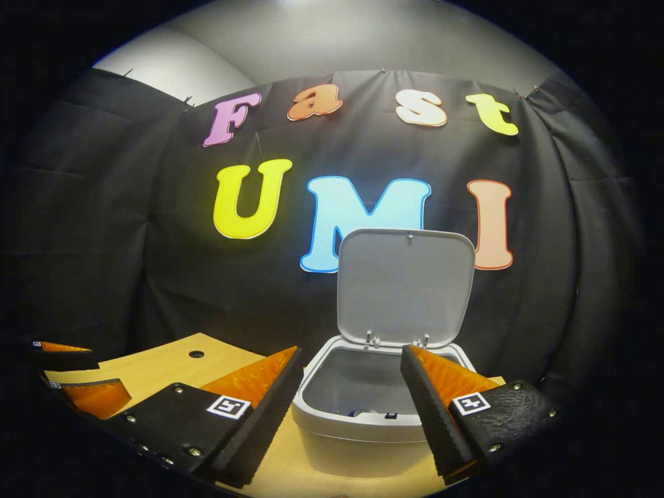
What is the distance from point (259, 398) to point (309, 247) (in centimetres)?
55.0

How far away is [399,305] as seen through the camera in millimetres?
293

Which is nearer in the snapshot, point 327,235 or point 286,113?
point 327,235

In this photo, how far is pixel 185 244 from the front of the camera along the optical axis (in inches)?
28.01

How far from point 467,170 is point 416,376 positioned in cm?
67.1

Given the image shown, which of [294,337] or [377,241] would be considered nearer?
[377,241]

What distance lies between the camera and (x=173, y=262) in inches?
28.49

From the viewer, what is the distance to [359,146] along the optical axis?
0.612 meters

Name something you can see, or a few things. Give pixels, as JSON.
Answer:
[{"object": "pop can", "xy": [358, 413]}]

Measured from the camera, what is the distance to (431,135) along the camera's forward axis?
568 millimetres

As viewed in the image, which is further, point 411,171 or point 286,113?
point 286,113

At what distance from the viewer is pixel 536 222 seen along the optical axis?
47.9cm

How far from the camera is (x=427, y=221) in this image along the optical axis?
56.1cm

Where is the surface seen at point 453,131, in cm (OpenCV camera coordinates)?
(38.7, -44.7, 55.3)

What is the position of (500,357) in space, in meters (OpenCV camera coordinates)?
(0.553, 0.415, 0.490)

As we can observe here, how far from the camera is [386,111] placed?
603 millimetres

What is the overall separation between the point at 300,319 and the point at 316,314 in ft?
0.176

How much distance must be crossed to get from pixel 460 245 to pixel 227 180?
2.422ft
